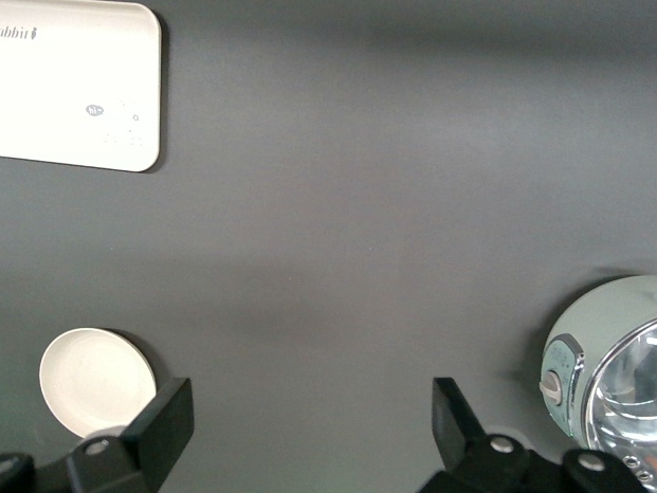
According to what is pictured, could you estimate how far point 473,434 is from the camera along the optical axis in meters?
0.11

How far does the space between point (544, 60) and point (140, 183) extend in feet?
1.86

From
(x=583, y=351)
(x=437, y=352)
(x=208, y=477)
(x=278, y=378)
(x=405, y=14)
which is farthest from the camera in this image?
(x=208, y=477)

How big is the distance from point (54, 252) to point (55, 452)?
365 mm

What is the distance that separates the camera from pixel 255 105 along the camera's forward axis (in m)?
0.56

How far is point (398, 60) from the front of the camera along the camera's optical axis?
521 millimetres

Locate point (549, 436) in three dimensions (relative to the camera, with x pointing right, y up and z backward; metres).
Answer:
(0.325, -0.279, -0.593)

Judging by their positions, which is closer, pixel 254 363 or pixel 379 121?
pixel 379 121

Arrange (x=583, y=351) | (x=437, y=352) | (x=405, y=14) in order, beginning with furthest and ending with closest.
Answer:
(x=437, y=352) > (x=405, y=14) > (x=583, y=351)

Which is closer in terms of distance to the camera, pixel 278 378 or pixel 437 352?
pixel 437 352

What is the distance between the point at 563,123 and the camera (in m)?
0.51

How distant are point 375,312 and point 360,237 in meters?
0.11

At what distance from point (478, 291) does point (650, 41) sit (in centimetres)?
36.2

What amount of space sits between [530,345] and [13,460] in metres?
0.60

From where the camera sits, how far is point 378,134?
0.54 meters

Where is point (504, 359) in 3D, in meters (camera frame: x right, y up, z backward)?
(0.251, -0.161, -0.579)

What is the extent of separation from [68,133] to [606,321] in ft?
2.48

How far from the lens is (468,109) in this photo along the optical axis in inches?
20.52

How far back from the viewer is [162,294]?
2.064ft

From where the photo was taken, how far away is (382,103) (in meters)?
0.53

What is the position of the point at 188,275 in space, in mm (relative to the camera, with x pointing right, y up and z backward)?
(-210, -44, -617)

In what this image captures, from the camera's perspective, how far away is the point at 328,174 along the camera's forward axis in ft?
1.84

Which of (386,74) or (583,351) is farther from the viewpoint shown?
(386,74)
